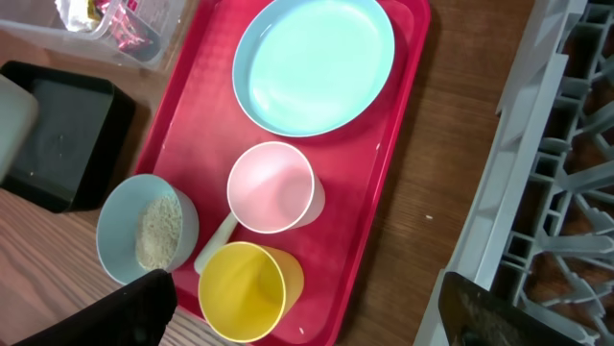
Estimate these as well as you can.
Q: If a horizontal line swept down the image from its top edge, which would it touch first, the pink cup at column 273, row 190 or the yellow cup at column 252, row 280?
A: the pink cup
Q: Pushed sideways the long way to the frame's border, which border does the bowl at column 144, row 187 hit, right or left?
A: right
